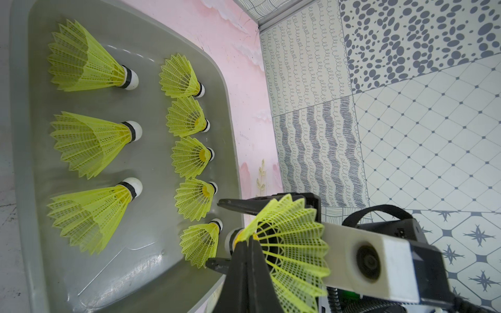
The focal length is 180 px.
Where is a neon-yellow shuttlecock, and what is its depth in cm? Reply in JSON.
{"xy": [87, 213], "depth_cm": 16.4}
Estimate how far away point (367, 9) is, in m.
0.53
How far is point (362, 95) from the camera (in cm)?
55.5
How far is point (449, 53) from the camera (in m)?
0.45
